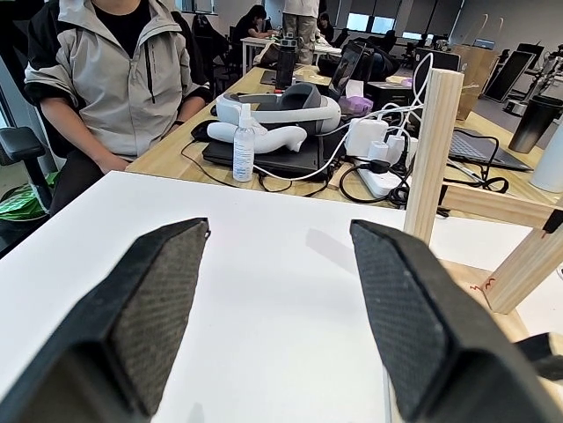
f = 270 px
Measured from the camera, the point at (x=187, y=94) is 99.2 cm away.
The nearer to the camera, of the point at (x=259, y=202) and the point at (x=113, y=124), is the point at (x=259, y=202).
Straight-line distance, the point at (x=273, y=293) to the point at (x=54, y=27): 99.4 cm.
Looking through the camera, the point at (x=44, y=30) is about 73.3 cm away.
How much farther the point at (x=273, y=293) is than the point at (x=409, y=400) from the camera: 23.7 cm.
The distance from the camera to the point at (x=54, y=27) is 73.8 cm.
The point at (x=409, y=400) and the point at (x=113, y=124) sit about 105.0 cm from each other.
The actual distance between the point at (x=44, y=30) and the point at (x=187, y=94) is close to 42.3 cm.
